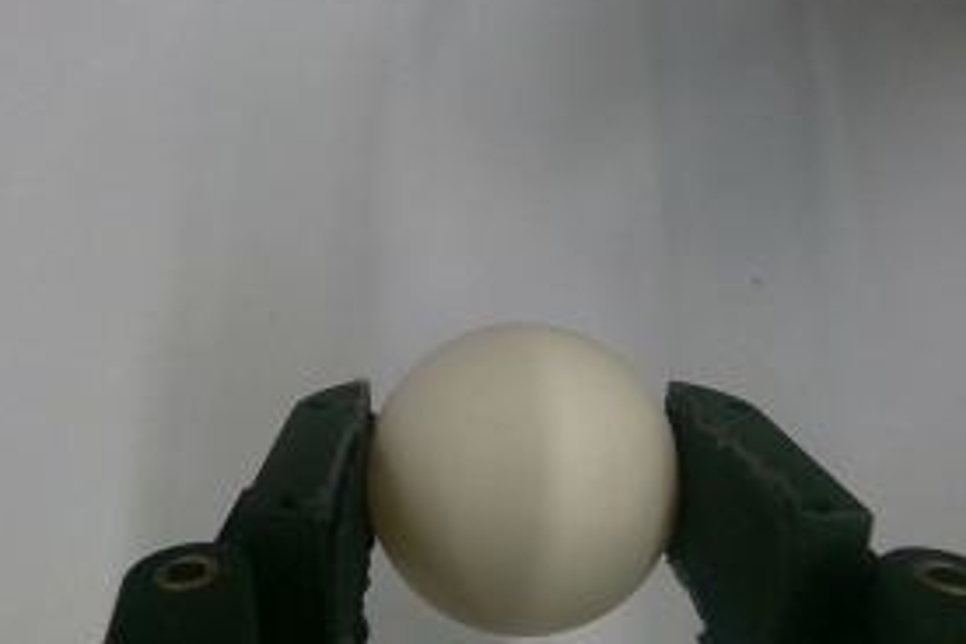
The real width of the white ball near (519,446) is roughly 33 millimeters.
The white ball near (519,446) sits 76 millimeters from the camera.
